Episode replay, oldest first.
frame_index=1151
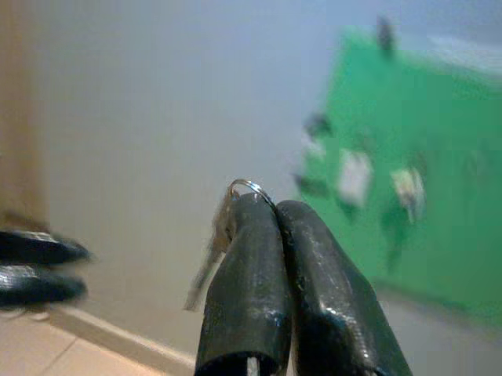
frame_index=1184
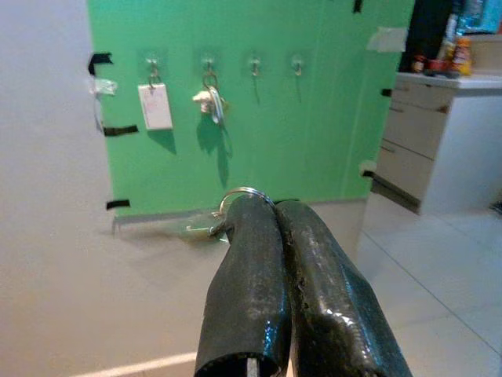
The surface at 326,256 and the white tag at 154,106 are 53.4 cm apart.
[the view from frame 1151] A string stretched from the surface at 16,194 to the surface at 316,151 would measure 81.8 cm.
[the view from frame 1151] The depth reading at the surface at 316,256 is 6.4 cm.
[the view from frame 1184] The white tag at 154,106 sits 54.6 cm from the camera.
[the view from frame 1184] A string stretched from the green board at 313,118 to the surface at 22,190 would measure 55.4 cm.
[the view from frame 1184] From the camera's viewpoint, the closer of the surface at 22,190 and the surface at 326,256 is the surface at 326,256.
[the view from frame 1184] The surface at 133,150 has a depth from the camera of 57.6 cm.
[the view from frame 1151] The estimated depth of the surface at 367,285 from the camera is 6.3 cm.
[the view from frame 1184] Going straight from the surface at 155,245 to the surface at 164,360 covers 36.7 cm.
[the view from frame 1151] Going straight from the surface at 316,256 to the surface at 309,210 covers 1.9 cm.
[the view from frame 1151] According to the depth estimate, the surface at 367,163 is 55.2 cm from the camera.
